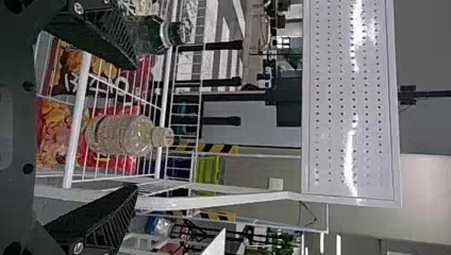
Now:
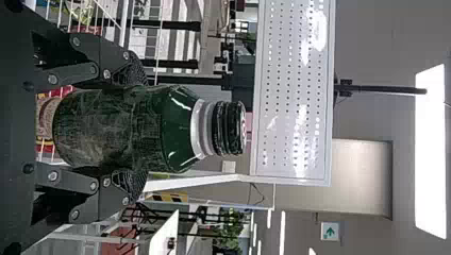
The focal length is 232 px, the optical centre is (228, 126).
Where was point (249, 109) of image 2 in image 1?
[296, 124]
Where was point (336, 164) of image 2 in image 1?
[401, 182]
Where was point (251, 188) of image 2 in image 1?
[301, 208]
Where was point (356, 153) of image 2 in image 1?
[427, 170]
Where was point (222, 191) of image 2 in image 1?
[270, 211]
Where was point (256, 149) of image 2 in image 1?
[308, 165]
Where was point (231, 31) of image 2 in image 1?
[272, 48]
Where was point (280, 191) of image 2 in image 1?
[335, 212]
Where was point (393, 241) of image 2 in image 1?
out of view
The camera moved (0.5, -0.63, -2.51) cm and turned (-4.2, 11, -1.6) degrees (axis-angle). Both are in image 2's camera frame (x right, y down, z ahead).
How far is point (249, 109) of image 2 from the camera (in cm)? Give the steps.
Match in image 1: (296, 124)
Lens distortion: small
Without the rotation = (296, 124) rotated by (4.2, -11, 1.6) degrees = (250, 109)
Parallax in x = 250 - 249 = 1 px, too small to triangulate
Depth ~ 162.2 cm
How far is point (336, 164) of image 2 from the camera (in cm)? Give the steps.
Match in image 1: (401, 182)
Lens distortion: small
Without the rotation = (401, 182) rotated by (4.2, -11, 1.6) degrees = (337, 163)
Parallax in x = 337 - 336 = 1 px, too small to triangulate
Depth ~ 218.3 cm
